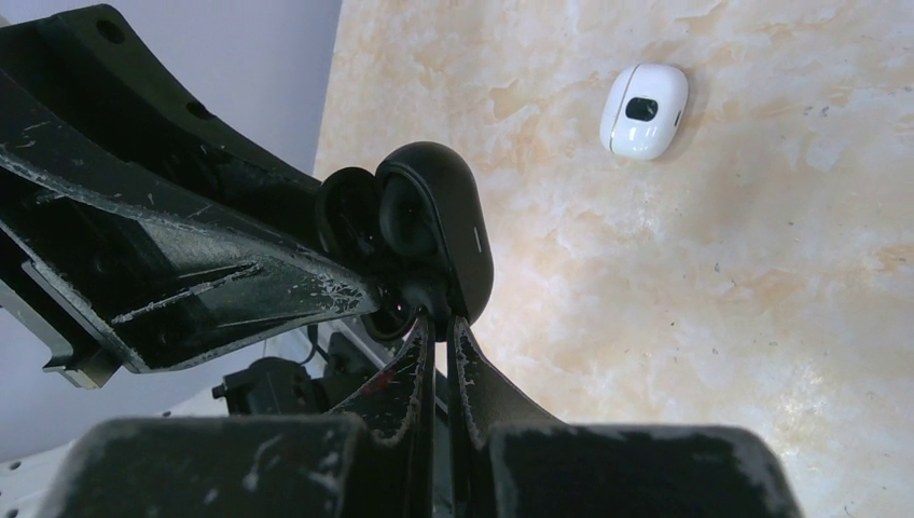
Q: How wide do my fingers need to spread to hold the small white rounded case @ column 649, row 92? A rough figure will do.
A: 4 centimeters
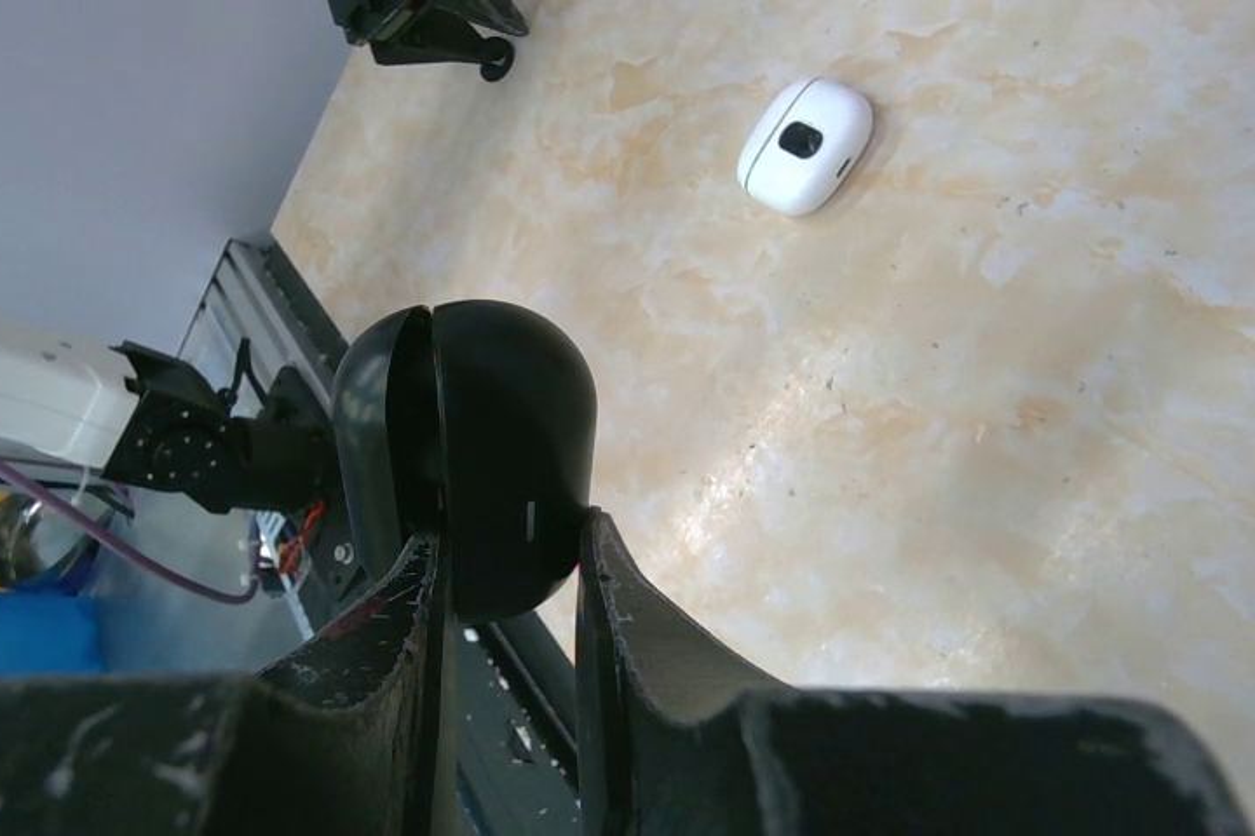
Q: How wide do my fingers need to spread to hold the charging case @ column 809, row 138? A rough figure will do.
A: 4 centimeters
